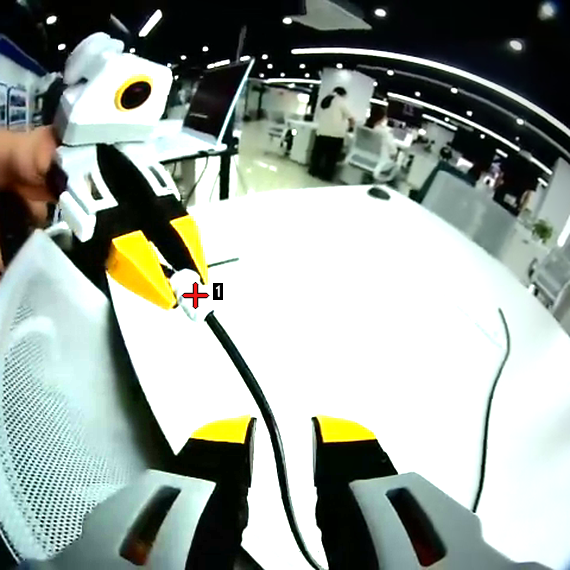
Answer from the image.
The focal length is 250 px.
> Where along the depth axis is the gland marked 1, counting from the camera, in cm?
12.0 centimeters.
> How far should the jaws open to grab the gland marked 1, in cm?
1.7 centimeters.
